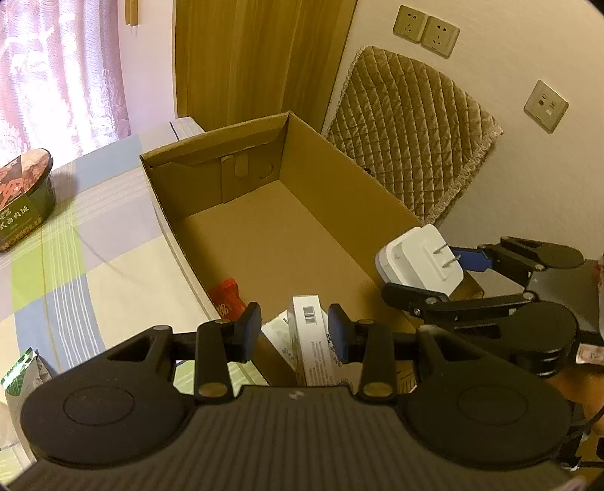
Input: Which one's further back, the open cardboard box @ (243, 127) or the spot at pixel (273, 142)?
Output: the spot at pixel (273, 142)
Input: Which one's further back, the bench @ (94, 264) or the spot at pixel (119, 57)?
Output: the spot at pixel (119, 57)
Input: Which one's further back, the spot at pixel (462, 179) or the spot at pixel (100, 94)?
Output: the spot at pixel (100, 94)
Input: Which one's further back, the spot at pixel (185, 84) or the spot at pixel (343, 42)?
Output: the spot at pixel (343, 42)
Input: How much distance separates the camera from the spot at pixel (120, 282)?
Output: 308 millimetres
